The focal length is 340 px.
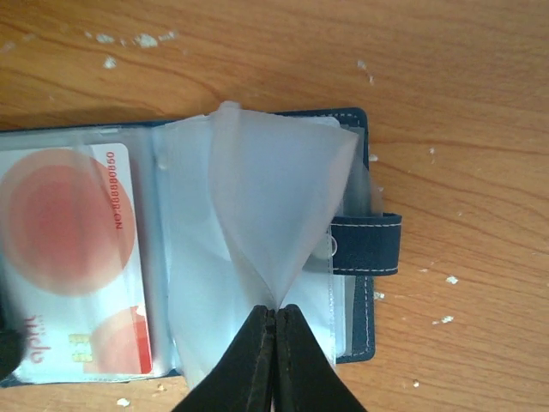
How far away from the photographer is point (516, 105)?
0.13 meters

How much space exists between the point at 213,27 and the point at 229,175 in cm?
5.8

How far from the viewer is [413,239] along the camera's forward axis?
0.14 metres

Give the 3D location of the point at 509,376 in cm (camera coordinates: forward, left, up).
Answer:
(14.9, -10.6, -7.7)

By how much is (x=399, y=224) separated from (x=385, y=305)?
0.04m

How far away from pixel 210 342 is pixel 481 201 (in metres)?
0.12

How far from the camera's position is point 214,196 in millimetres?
122

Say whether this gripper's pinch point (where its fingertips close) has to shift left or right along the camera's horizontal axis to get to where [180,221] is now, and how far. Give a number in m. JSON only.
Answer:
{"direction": "left", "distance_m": 0.037}

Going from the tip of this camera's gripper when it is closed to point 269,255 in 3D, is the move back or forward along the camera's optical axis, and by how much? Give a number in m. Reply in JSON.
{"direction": "forward", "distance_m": 0.024}

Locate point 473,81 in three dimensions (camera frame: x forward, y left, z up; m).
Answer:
(0.132, -0.079, 0.049)

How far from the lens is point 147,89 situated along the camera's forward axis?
129mm

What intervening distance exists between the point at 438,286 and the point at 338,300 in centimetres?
4.7

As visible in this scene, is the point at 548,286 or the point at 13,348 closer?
the point at 13,348

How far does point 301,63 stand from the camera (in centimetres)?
13.0

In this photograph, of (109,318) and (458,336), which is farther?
(458,336)

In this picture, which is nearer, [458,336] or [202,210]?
[202,210]

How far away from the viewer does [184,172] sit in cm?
12.4

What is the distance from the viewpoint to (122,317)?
124mm

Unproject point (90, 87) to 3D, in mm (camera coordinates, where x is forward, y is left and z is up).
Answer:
(128, 71, 45)

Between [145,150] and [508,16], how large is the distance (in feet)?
0.49

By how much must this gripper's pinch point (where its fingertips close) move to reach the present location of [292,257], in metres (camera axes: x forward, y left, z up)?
(0.024, -0.005, 0.014)

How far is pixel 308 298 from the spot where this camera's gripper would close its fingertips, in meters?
0.03

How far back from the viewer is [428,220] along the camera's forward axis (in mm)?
139

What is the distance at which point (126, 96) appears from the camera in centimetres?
12.9

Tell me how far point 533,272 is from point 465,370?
5.2 cm
